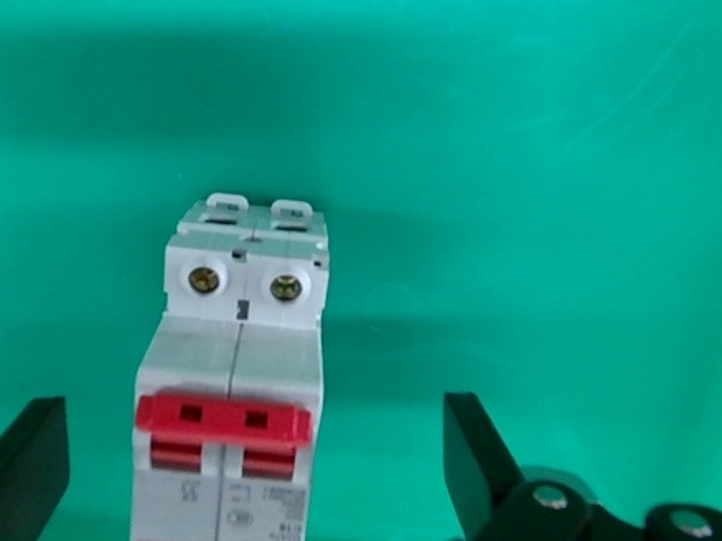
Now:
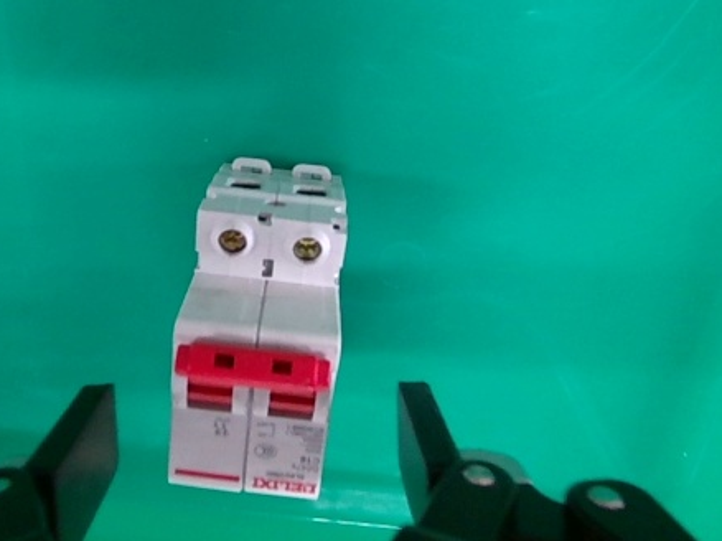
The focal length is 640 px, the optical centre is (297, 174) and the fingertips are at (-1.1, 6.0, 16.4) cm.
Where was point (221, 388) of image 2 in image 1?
[189, 445]
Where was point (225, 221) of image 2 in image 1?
[196, 258]
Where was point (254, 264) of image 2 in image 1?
[228, 306]
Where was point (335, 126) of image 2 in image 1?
[317, 161]
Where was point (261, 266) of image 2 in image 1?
[235, 308]
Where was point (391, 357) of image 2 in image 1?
[379, 411]
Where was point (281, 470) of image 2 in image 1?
out of view
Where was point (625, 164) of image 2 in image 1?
[622, 197]
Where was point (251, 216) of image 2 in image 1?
[224, 253]
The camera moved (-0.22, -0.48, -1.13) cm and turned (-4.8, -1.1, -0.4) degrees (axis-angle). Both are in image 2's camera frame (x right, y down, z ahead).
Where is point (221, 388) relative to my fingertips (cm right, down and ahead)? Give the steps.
Same point in image 1: (189, 445)
Lens distortion: small
With the camera's turn undone = (189, 445) rotated by (4.8, 1.1, 0.4) degrees = (203, 382)
Disparity in x = 203 - 221 = -18 px
Pixels from centre = 203 - 297 = -94 px
Depth = (focal length * move right - pixels from centre * move ahead) / disparity = (640 * (-0.22) - (-94) * (-1.13)) / (-18) = (-140.8 - 106.22) / (-18) = -247.02 / (-18) = 13.7 cm
Right of the camera = (x - centre x) * depth / focal length = (221 - 297) * 13.7 / 640 = -1.6 cm
Down from the camera = (y - centre y) * depth / focal length = (388 - 174) * 13.7 / 640 = 4.6 cm
From the fingertips = (right, down, depth) - fingertips = (-1.6, 4.6, 13.7) - (-1.1, 6.0, 16.4) = (-0.5, -1.4, -2.7) cm
Would closing now pinch that exact spot? maybe
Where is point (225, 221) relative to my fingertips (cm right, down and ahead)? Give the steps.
Same point in image 1: (196, 258)
Lens distortion: small
With the camera's turn undone = (196, 258) rotated by (4.8, 1.1, 0.4) degrees = (209, 203)
Disparity in y = 203 - 221 = -18 px
Pixels from centre = 203 - 174 = 29 px
Depth = (focal length * move down - pixels from centre * move ahead) / disparity = (640 * (-0.48) - 29 * (-1.13)) / (-18) = (-307.2 - (-32.77)) / (-18) = -274.43 / (-18) = 15.2 cm
Right of the camera = (x - centre x) * depth / focal length = (225 - 297) * 15.2 / 640 = -1.7 cm
Down from the camera = (y - centre y) * depth / focal length = (221 - 174) * 15.2 / 640 = 1.1 cm
From the fingertips = (right, down, depth) - fingertips = (-1.7, 1.1, 15.2) - (-1.1, 6.0, 16.4) = (-0.6, -4.9, -1.2) cm
Would closing now pinch that exact spot? no
